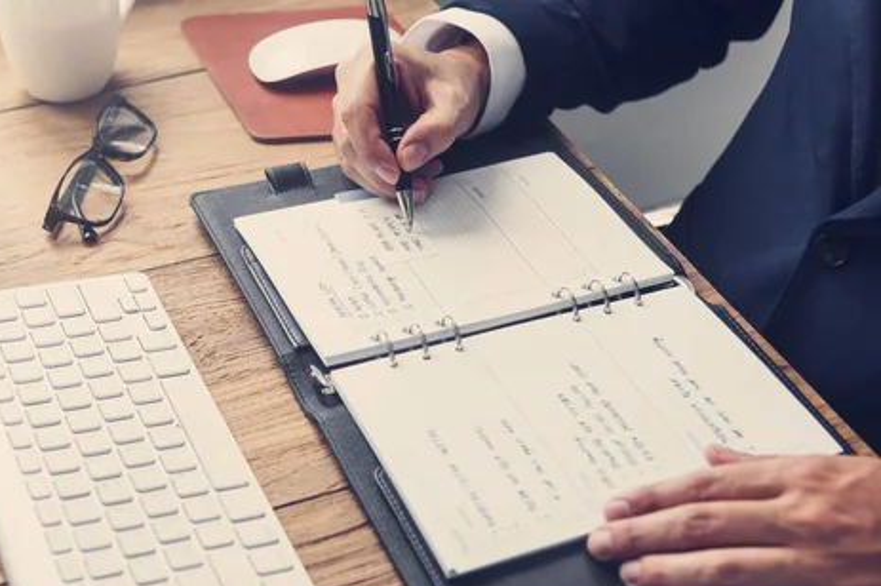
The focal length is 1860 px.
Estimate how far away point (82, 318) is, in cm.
100.2
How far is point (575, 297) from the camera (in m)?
1.018
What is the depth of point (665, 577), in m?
0.878
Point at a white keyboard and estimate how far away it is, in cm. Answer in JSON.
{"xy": [105, 468], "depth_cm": 92.2}
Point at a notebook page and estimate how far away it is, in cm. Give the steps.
Location: (562, 423)
Edge pixels: (379, 457), (775, 381)
Size in the image = sqrt((775 - 379)**2 + (457 - 381)**2) = 403 px
Actual size ~ 20.6 cm
Distance from the camera = focal length * actual size / size in the image = 1860 * 20.6 / 403 = 95.1 cm
